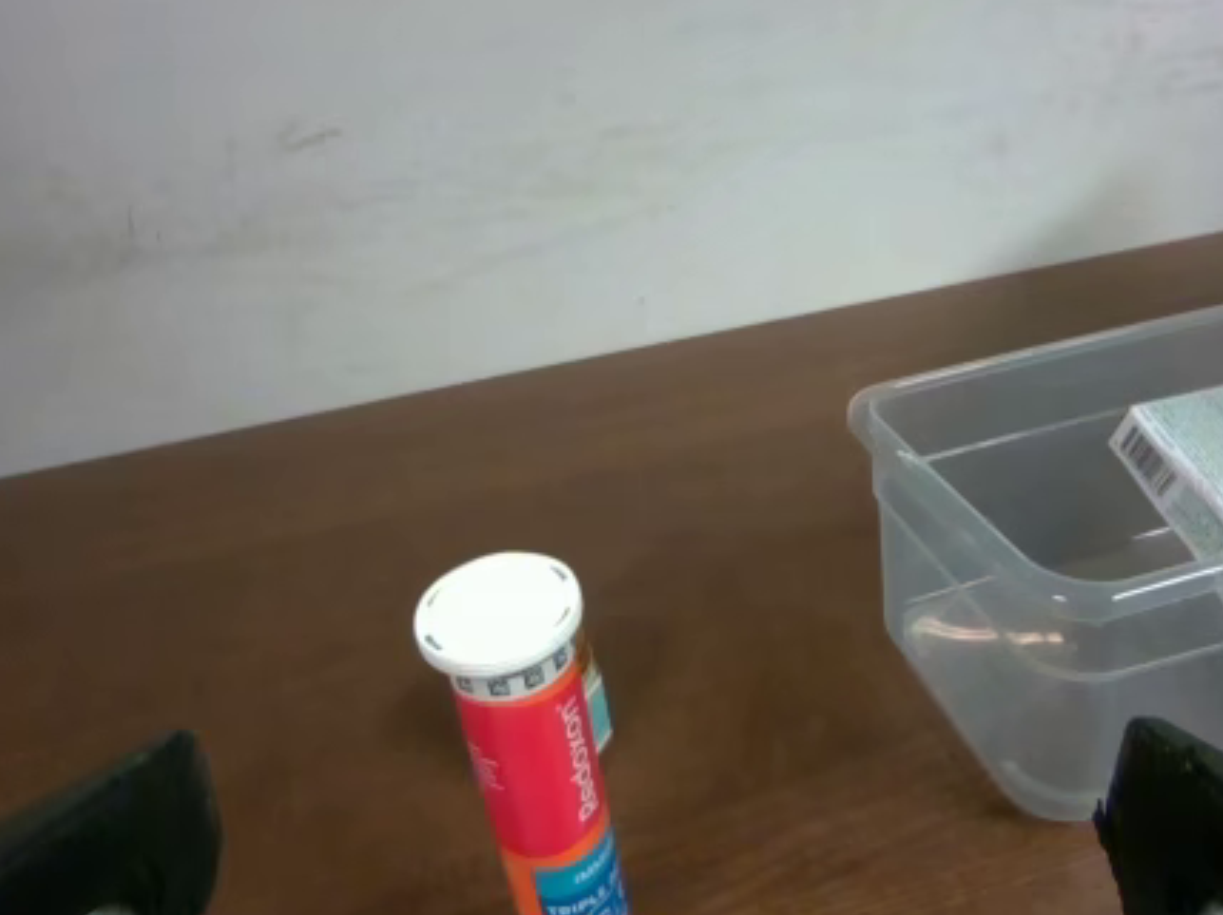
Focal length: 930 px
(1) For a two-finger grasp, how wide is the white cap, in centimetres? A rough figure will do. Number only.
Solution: 3
